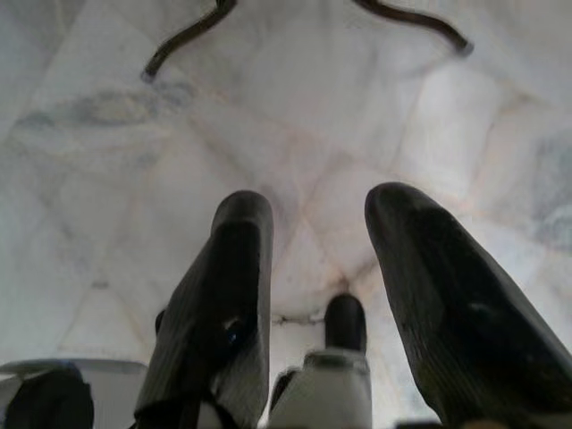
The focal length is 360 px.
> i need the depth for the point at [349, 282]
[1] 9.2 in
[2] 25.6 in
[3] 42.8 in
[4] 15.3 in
[2]
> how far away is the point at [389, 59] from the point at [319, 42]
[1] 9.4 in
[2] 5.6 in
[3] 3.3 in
[2]
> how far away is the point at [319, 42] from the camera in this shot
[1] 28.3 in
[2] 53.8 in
[1]
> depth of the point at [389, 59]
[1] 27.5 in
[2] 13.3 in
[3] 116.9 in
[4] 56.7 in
[1]
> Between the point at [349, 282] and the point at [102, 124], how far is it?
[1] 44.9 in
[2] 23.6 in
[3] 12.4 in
[2]
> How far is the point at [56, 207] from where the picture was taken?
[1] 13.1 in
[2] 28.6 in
[2]
